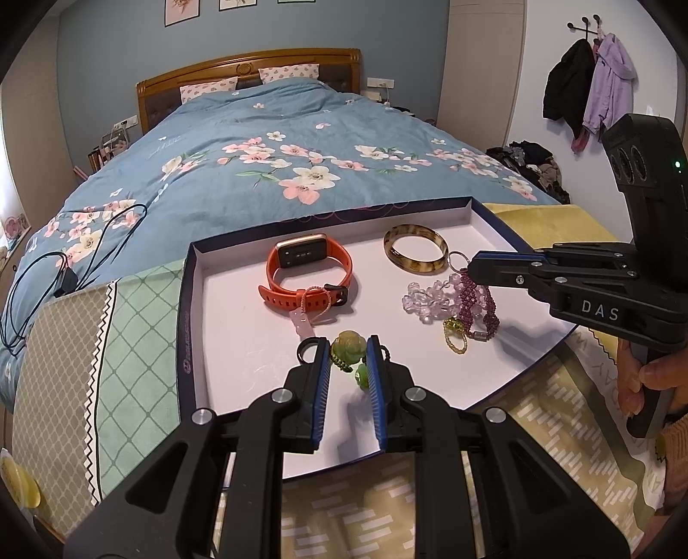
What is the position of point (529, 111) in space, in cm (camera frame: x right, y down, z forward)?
(126.5, -115.3, 123.6)

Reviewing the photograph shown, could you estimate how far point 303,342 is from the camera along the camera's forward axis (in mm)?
166

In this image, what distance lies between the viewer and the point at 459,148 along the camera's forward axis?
83.8cm

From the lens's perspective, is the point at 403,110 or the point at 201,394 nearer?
the point at 201,394

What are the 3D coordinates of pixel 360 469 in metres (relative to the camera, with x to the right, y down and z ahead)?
(0.007, 0.104, 0.115)

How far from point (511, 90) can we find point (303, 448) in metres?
2.229

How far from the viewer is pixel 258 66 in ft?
4.650

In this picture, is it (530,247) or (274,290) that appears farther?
(530,247)

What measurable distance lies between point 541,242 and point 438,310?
0.217 meters

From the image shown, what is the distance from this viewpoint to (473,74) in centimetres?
154.7

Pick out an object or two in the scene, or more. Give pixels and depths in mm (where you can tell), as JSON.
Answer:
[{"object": "rubber strap", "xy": [308, 275], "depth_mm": 215}, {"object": "small gold bead ring", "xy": [455, 336]}, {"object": "green carved jade pendant", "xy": [347, 347], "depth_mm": 122}, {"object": "purple beaded bracelet", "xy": [477, 301]}]

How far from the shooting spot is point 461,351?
16.8 centimetres

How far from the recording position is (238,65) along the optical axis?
4.492 feet

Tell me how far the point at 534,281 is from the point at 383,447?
119mm

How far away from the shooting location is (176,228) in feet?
1.149

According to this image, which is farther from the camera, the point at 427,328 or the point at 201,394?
the point at 427,328

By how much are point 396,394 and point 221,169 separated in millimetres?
538

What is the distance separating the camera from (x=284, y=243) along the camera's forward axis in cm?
20.4
